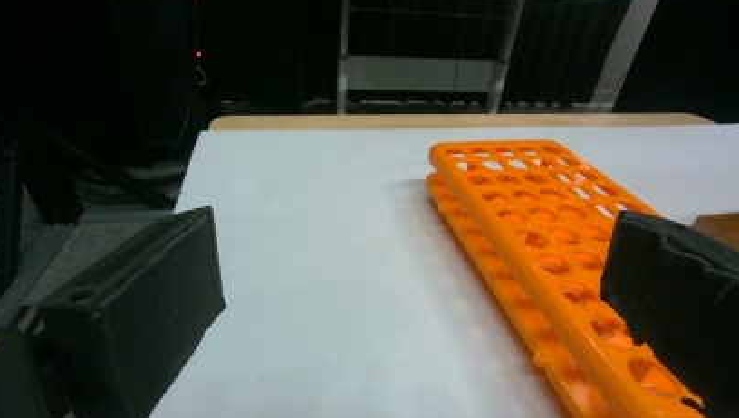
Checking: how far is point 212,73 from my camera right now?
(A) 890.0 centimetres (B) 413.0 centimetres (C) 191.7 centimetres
(C) 191.7 centimetres
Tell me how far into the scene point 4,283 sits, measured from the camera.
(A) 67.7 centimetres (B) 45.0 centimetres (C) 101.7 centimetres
(C) 101.7 centimetres
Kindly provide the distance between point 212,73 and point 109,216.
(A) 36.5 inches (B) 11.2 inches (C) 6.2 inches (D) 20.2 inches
(A) 36.5 inches
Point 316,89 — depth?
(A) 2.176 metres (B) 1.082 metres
(A) 2.176 metres
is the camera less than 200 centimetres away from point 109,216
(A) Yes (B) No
(A) Yes
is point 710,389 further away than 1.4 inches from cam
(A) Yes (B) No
(A) Yes
